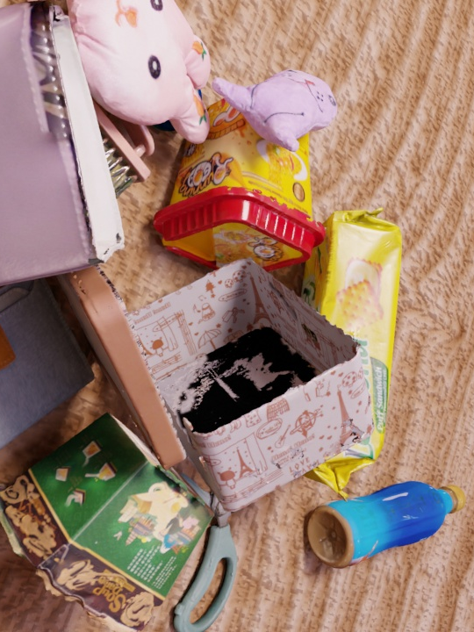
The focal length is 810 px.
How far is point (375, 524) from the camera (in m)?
0.82
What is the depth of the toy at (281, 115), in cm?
62.0
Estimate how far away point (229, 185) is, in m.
0.61
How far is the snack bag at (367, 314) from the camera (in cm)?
71.2
